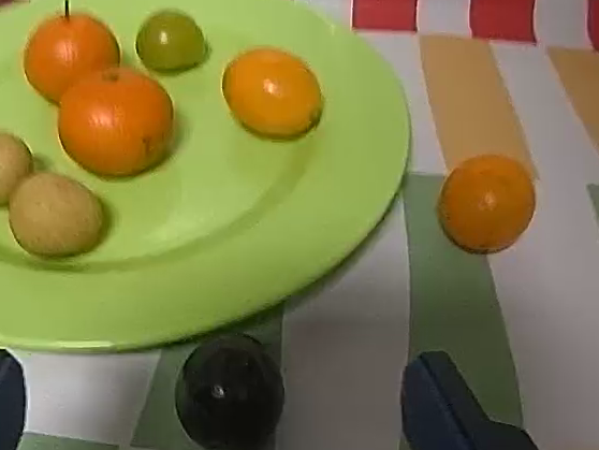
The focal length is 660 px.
### Distance of the dark round fruit at (229, 402) from the lens?
14.9 cm.

### Can you tell how far the orange at (115, 116) is from the camera?
21.6 cm.

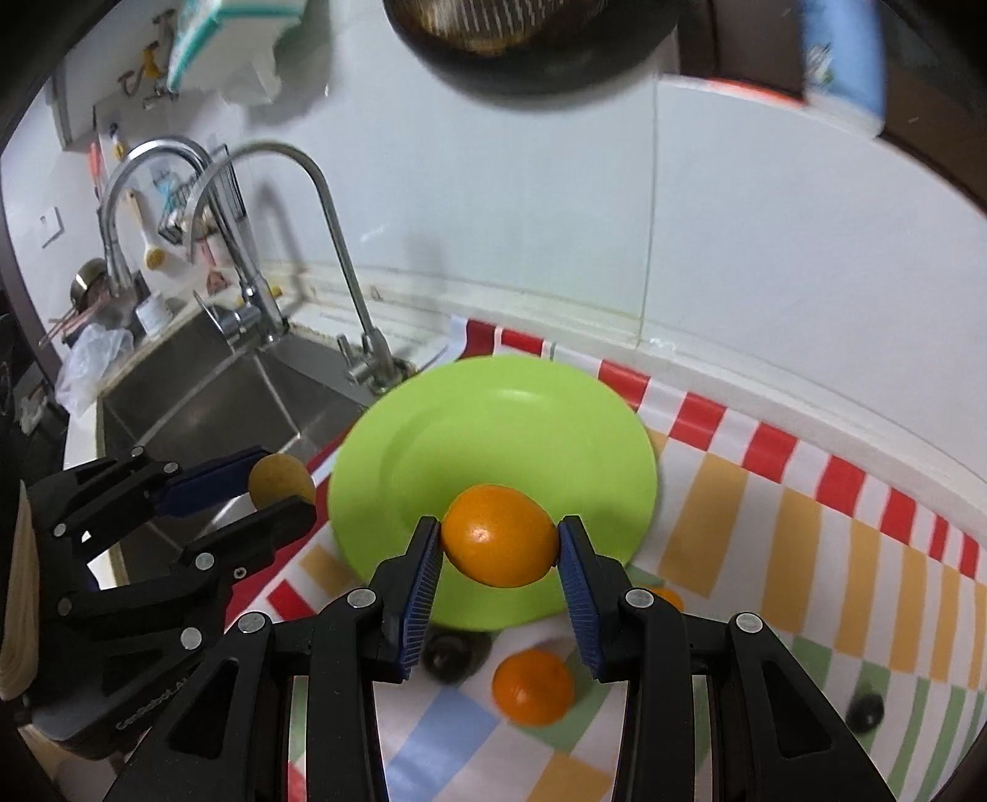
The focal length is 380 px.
### Distance of the dull yellow-brown fruit at (279, 477) from the lens?
13.6 cm.

### Can you tell how far the lime-green plate is from the camera?
27.7 cm.

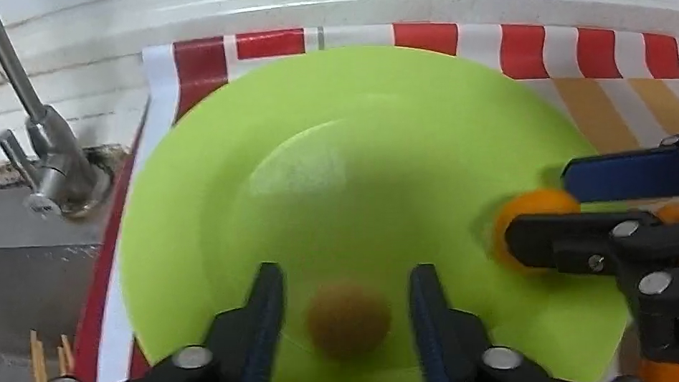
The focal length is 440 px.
### Distance of the green plate from the lens?
20.6 cm.

### Can you tell how far the small yellow-brown fruit at (349, 316) is from the camera?
13.6 cm.

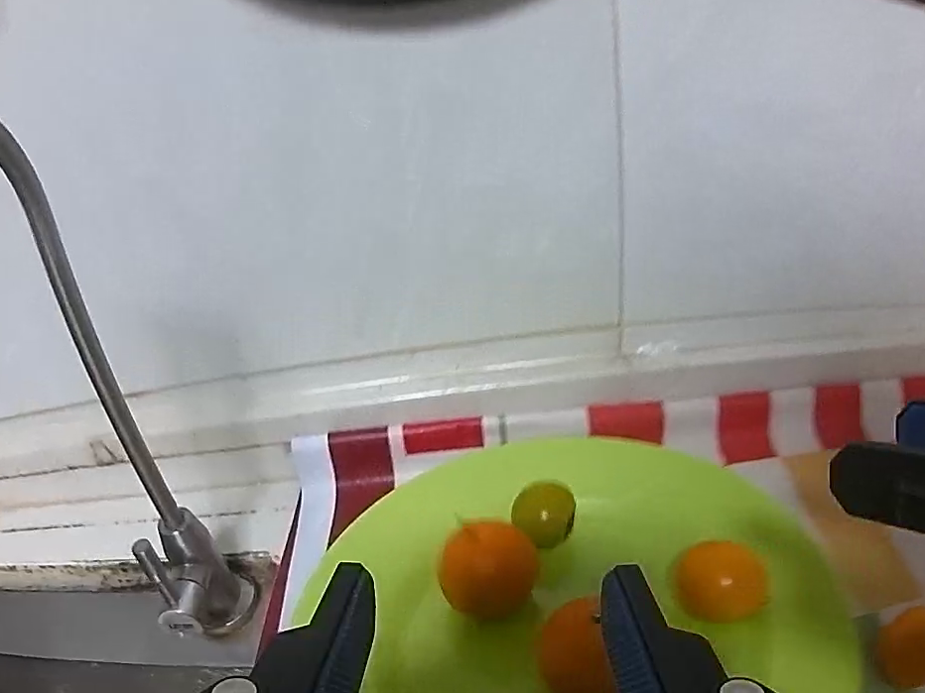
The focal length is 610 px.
### Distance of the orange at (485, 563) from the lens?
22.2 cm.

### Can you tell how far the green fruit at (546, 510) is from the camera?
25.0 cm.

